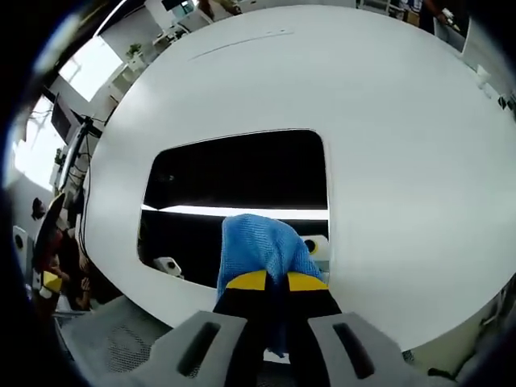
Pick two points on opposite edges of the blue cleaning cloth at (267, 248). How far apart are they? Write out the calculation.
Physical span ≈ 5.9 cm
Edge pixels: (220, 258), (303, 242)
Span in the image = √((303 − 220)² + (258 − 242)²) = 85 px
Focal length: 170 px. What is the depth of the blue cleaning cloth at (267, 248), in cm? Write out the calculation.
Distance = focal length × physical span ÷ span in the image = 170 × 5.9 ÷ 85 = 11.8 cm
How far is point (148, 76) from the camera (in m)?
0.368
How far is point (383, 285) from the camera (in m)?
0.104
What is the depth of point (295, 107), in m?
0.173
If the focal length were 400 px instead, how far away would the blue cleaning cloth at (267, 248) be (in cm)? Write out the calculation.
Distance = focal length × physical span ÷ span in the image = 400 × 5.9 ÷ 85 = 27.8 cm
